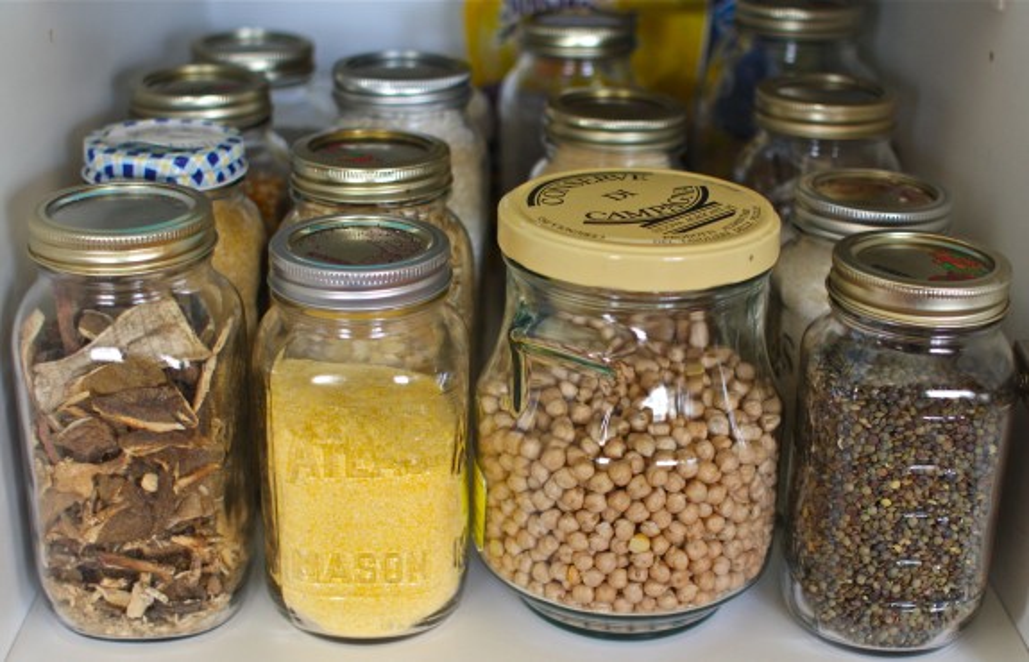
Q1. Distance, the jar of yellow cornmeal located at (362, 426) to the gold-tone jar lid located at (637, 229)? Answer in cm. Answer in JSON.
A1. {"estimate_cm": 13.1}

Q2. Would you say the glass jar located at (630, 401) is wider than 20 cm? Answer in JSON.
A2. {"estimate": false}

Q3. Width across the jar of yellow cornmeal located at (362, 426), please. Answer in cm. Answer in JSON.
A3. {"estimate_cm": 8.0}

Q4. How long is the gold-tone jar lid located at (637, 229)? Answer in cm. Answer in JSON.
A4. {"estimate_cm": 10.8}

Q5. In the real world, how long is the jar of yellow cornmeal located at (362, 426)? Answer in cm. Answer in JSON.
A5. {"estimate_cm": 16.5}

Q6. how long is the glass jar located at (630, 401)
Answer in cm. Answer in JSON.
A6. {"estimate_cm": 18.2}

